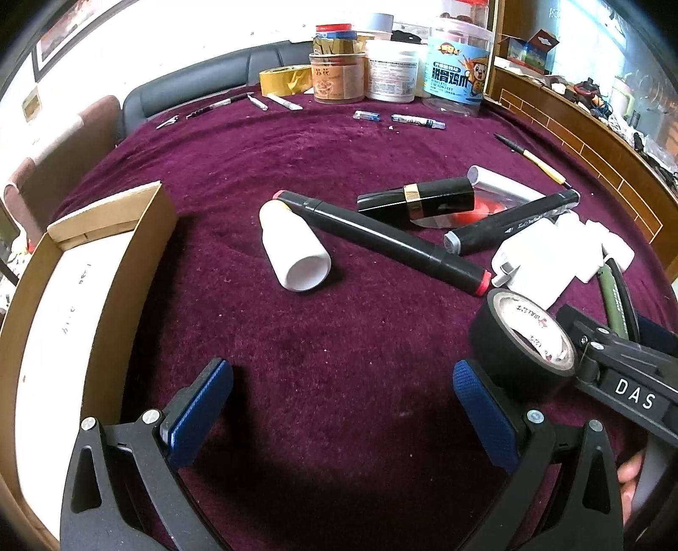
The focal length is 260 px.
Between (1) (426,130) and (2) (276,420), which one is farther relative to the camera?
(1) (426,130)

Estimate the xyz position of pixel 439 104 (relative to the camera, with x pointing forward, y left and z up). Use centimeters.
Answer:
(30.2, -15.1, 27.6)

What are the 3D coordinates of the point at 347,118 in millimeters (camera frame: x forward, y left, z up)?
(273, -9, 207)

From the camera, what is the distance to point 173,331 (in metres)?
0.119

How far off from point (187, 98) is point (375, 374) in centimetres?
147.3

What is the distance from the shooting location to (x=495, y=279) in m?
0.127

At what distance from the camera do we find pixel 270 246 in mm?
126

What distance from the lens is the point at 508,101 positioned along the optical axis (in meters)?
0.789

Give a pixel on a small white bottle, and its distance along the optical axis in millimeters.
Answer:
[297, 250], 116 millimeters

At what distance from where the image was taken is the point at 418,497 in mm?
76

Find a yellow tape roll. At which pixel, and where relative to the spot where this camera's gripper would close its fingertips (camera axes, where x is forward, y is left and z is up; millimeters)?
(284, 81), offset (208, 96, 389)

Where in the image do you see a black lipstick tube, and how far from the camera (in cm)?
(418,199), 13.9 cm

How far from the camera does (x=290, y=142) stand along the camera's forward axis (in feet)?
0.763

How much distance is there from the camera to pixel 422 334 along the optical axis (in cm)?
11.9

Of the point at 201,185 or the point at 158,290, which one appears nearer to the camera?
the point at 158,290

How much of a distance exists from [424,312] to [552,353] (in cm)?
7.4

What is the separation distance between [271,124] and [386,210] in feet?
0.750

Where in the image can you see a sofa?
(191,85)

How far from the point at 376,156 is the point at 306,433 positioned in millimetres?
218

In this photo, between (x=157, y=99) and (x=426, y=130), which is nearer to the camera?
(x=426, y=130)

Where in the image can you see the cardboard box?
[81, 271]

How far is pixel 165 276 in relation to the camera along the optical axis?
0.461 feet
